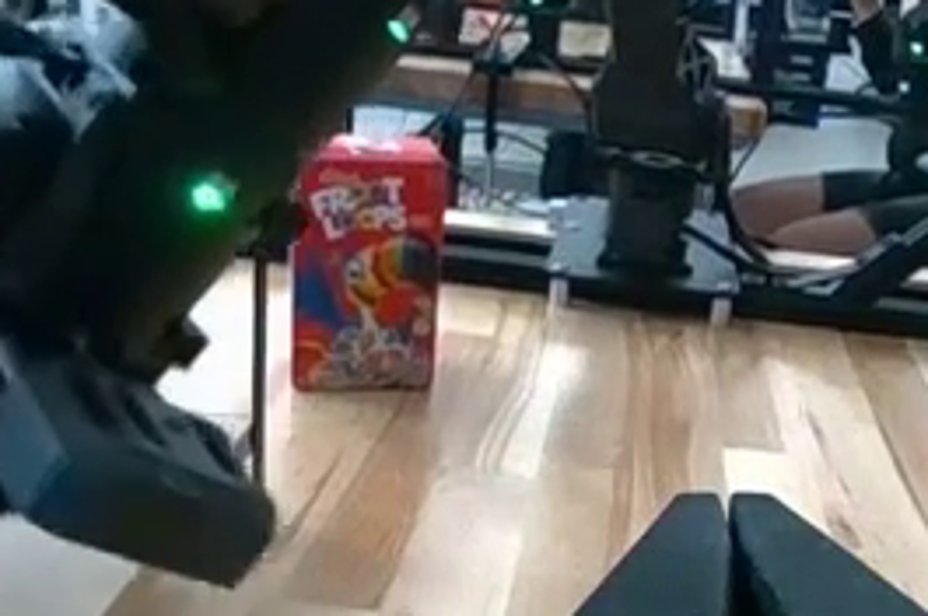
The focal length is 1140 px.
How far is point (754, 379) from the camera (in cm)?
66.5
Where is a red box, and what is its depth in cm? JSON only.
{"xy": [372, 183], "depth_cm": 54.8}
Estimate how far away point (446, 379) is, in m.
0.615
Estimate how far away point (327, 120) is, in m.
0.264
